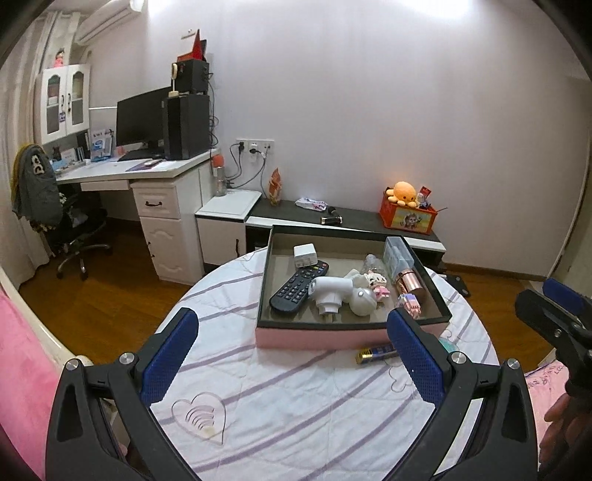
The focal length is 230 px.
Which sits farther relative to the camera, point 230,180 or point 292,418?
point 230,180

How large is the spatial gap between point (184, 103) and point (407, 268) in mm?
1237

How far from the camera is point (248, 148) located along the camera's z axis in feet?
4.439

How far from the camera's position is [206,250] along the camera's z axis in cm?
134.9

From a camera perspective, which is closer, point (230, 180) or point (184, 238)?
point (184, 238)

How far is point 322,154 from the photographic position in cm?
132.8

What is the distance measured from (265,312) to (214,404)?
0.153 metres

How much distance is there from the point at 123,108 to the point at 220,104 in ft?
2.523

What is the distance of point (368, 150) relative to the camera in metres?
1.268

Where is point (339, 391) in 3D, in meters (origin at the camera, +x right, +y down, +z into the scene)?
(0.060, 0.182, 0.233)

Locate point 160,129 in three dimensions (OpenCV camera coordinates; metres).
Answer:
(-0.847, -0.744, 1.175)

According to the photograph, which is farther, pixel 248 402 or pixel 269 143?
pixel 269 143

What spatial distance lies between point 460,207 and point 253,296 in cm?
169.6

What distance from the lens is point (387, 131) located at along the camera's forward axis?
118.6cm

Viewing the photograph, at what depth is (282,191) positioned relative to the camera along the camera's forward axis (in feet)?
4.879

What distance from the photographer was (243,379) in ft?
0.781

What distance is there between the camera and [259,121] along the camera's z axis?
4.120ft
